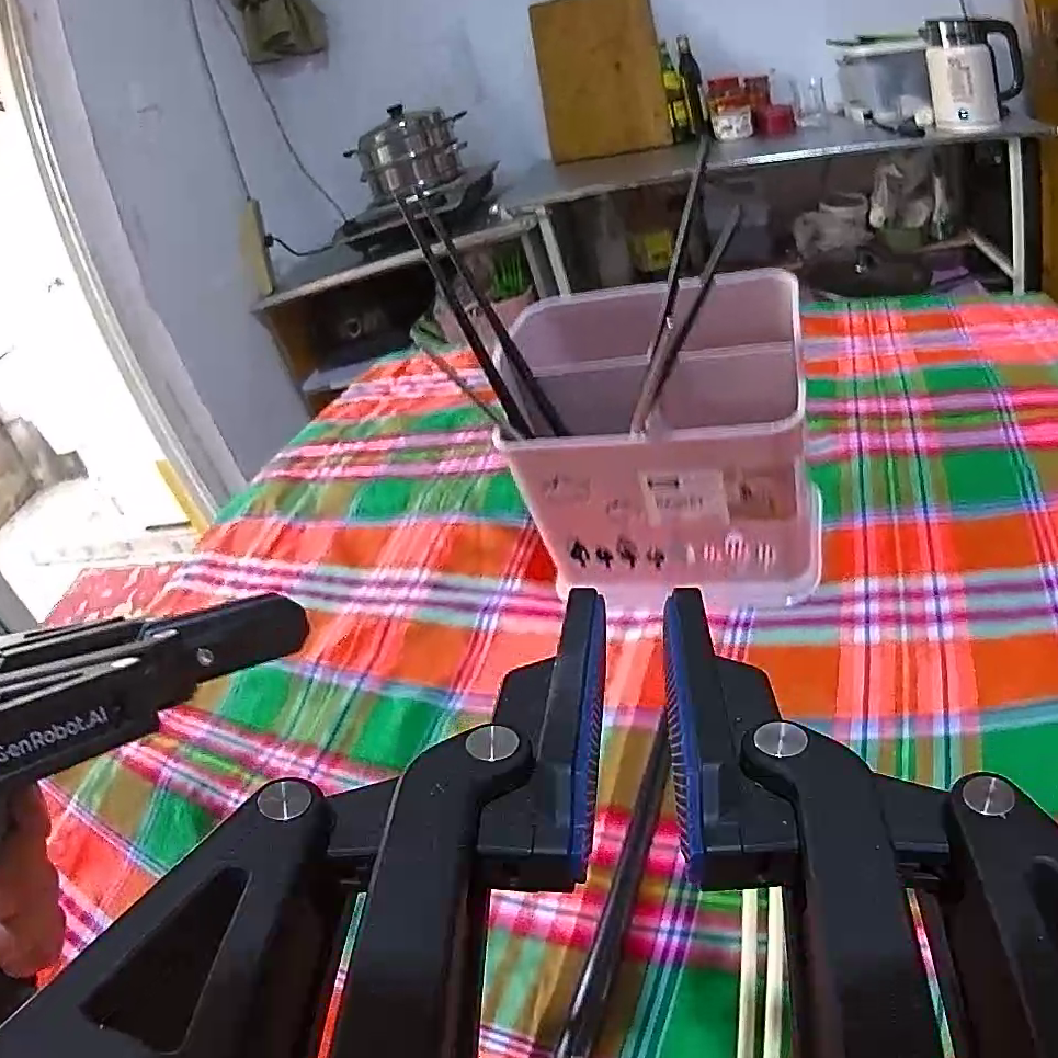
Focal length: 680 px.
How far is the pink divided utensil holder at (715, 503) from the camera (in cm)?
31.6
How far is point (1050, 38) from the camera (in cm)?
104.9
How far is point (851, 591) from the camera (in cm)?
32.7
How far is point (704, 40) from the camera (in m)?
1.473
